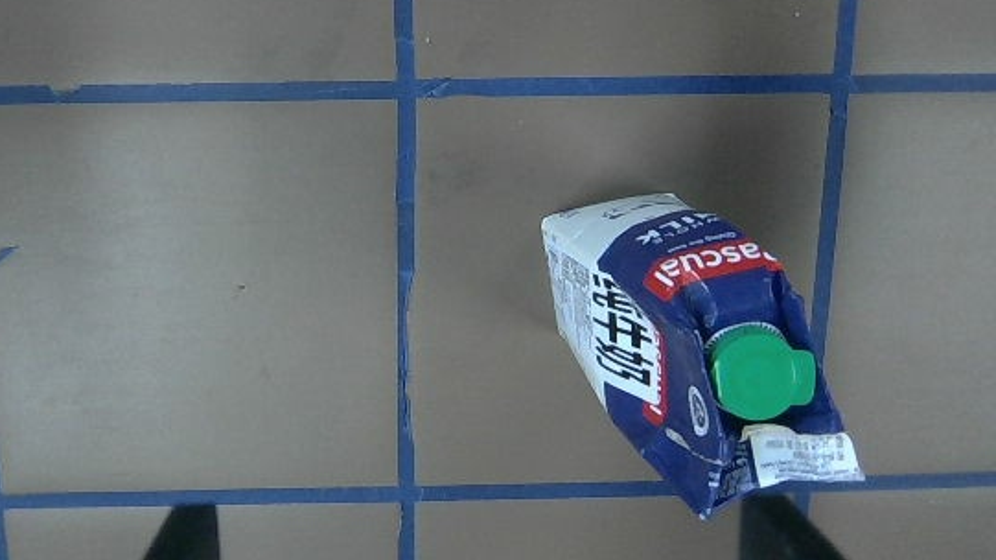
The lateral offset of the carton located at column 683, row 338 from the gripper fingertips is 8.4 cm to the right.
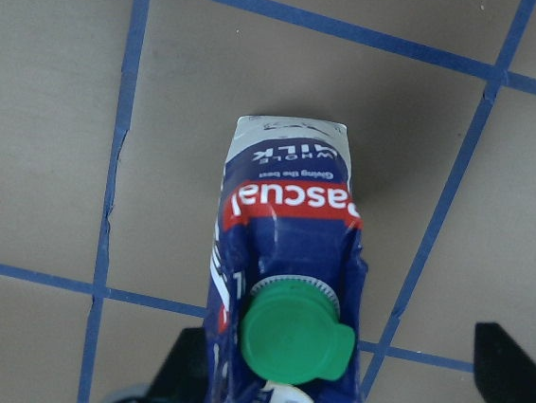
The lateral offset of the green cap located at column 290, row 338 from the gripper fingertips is 1.6 cm to the left.
